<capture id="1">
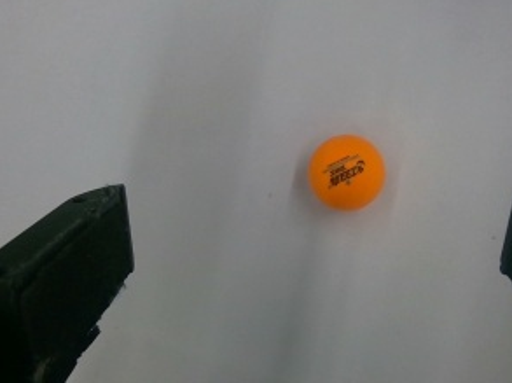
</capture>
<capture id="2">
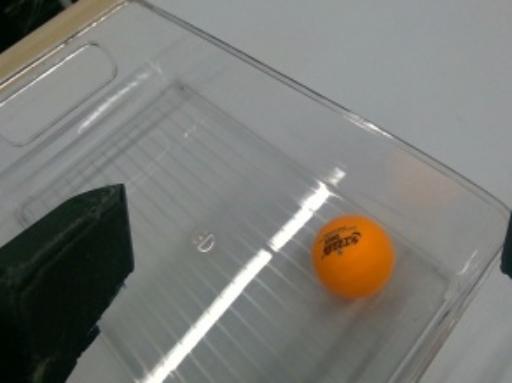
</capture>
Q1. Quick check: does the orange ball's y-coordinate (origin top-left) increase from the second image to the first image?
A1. No.

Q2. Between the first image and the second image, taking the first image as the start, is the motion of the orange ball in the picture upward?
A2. No.

